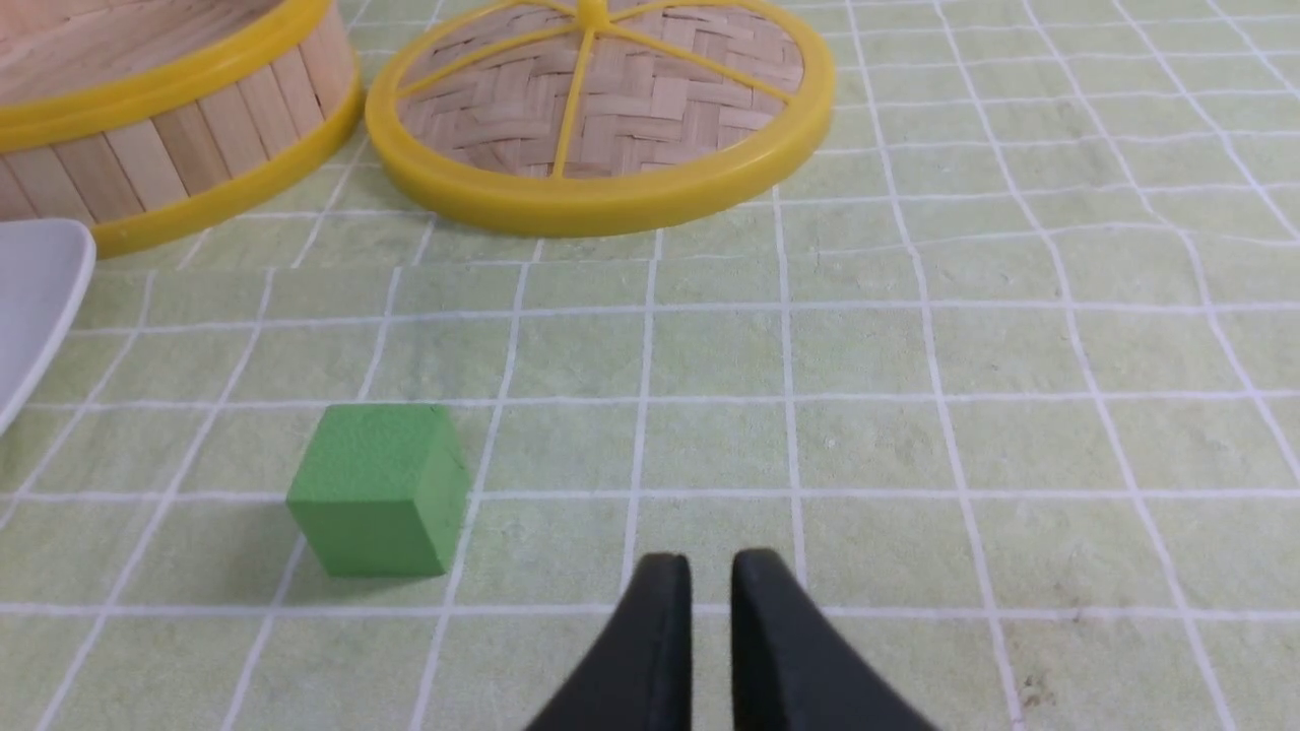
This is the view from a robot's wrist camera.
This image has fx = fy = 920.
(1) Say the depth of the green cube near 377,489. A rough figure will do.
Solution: 23 centimeters
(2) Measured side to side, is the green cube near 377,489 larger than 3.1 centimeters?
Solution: yes
